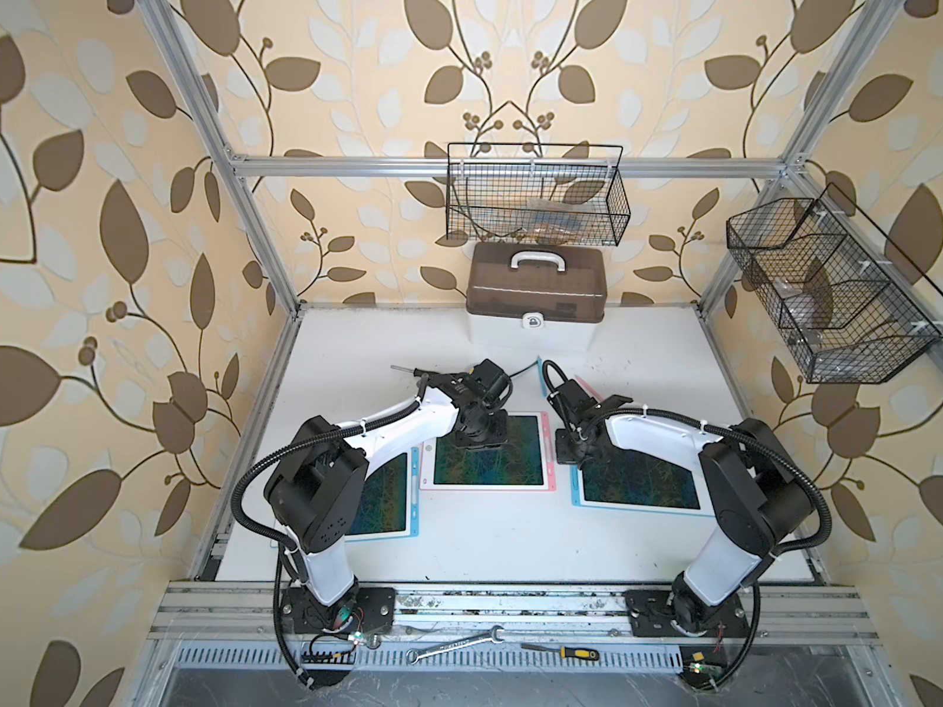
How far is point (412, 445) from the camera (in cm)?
57.6
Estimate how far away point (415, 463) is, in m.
0.937
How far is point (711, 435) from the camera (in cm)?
52.3
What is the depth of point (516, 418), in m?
1.002
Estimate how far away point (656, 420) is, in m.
0.603
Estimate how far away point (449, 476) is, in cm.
91.8
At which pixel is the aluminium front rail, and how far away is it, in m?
(781, 612), 0.774 m
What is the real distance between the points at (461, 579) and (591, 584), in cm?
24.2
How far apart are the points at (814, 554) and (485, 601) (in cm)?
67.0
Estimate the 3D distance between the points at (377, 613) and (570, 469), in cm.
45.9
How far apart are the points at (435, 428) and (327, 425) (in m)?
0.154
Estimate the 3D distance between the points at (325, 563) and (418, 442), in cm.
19.6
